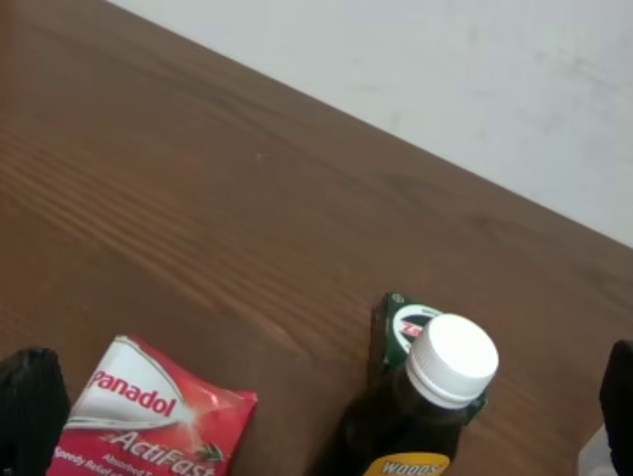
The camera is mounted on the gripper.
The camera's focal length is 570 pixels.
Hey, is the white cap at (453, 356) off to the left of your fingertips?
no
Considering the location of the small dark bottle at (392, 445), what displacement along the camera's left/right, up/down and forward/back would the white cap at (453, 356) need to reach it?
left by 0.020 metres / down by 0.038 metres / forward by 0.013 metres
